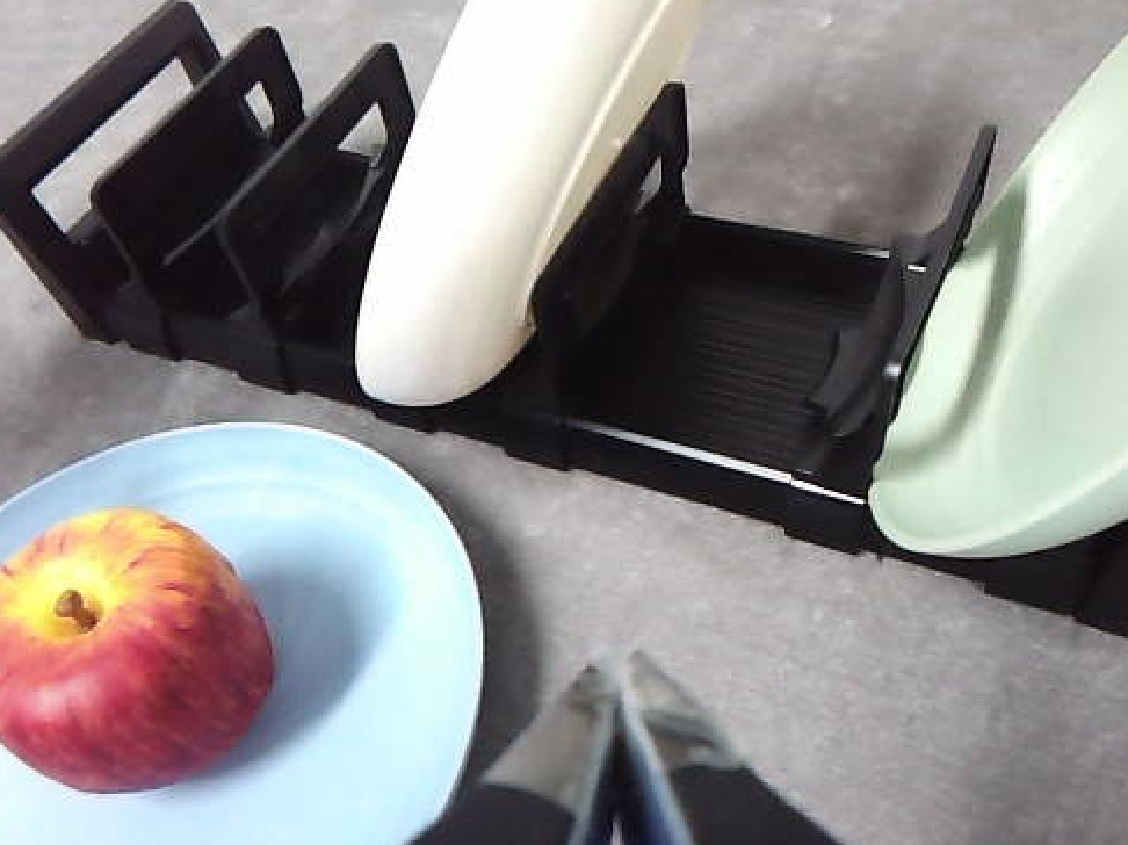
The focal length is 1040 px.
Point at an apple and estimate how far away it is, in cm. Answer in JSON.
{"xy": [117, 648], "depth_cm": 25.4}
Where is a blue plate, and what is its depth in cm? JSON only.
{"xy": [358, 699], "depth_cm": 30.5}
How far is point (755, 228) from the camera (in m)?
0.377
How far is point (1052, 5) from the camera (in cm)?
46.3
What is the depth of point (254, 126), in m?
0.420
